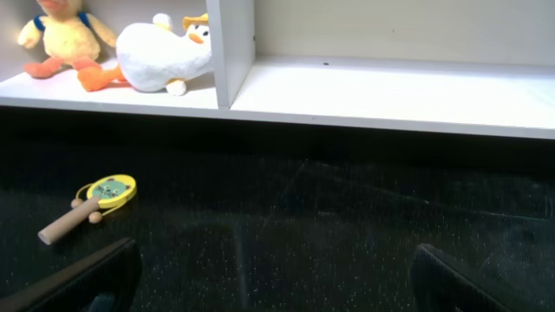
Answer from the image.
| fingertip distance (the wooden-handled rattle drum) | 0.281 m. |
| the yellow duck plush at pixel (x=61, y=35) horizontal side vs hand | Left. |
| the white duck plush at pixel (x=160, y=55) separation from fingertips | 0.281 m. |
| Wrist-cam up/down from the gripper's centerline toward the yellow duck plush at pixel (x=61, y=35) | Up. |
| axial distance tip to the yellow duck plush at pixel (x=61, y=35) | 0.329 m. |
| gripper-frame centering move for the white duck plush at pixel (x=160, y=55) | 0.130 m left and 0.027 m up. |
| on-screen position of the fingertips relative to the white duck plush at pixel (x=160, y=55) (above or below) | Below. |
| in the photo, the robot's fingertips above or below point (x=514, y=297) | Above. |
